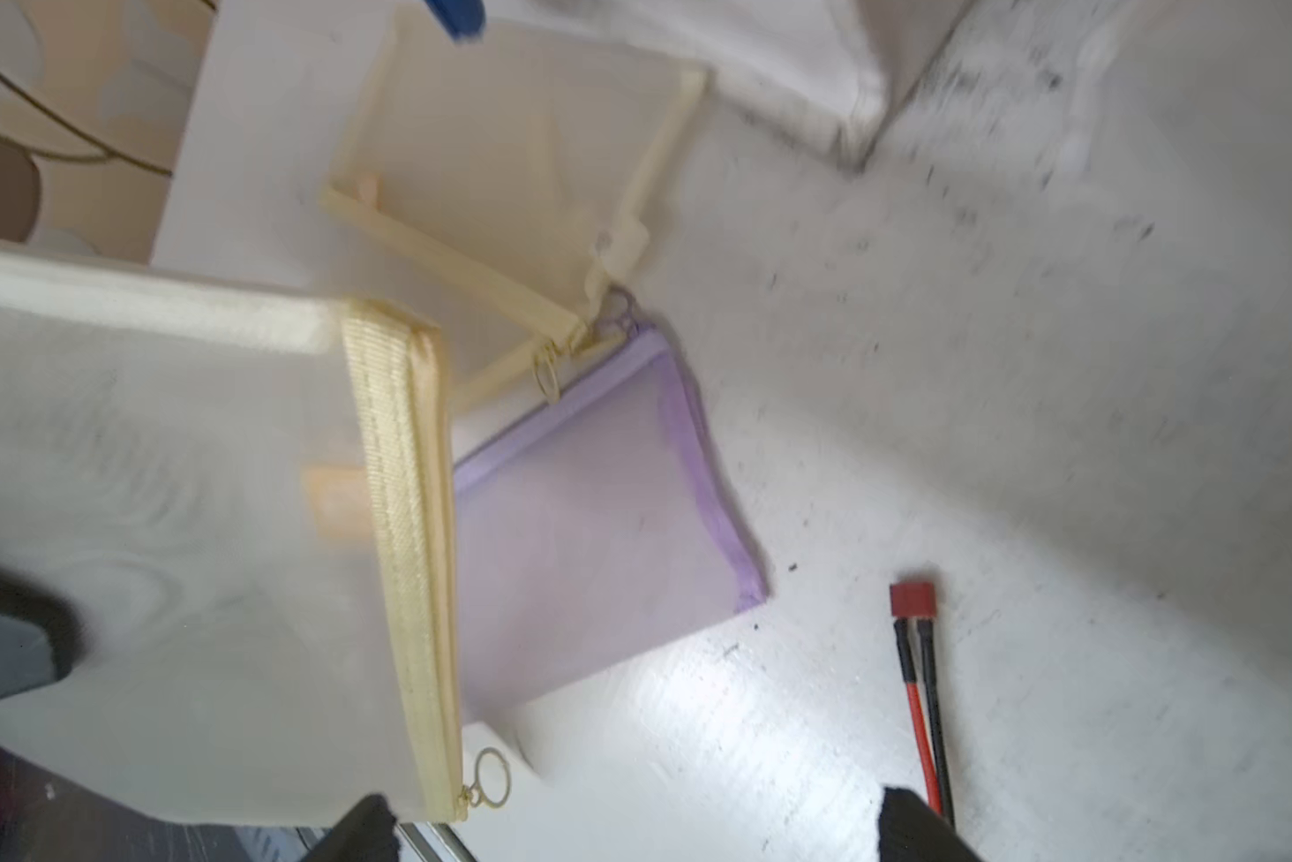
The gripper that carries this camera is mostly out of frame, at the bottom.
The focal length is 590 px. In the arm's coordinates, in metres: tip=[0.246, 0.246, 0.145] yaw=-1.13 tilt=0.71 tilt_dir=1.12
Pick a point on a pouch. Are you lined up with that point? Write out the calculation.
Pouch: at (131, 505)
Spot straight below the gripper: (810, 668)
Error right in the picture ≈ -0.111 m
Error up in the picture ≈ 0.050 m
Picture right, in the arm's axes = (cos(yaw), sin(yaw)) = (cos(-1.13), sin(-1.13)) = (0.427, -0.904)
Picture up, in the arm's axes = (-sin(yaw), cos(yaw)) = (0.904, 0.427)
Move = error right * picture right + error up * picture up = -0.111 * (0.427, -0.904) + 0.050 * (0.904, 0.427) = (-0.002, 0.122) m
New position = tip + move = (0.246, 0.246) + (-0.002, 0.122) = (0.244, 0.368) m
Distance to move = sqrt((-0.002)^2 + 0.122^2) = 0.122 m
Lined up (within 0.02 m)? 0.122 >= 0.02, so no
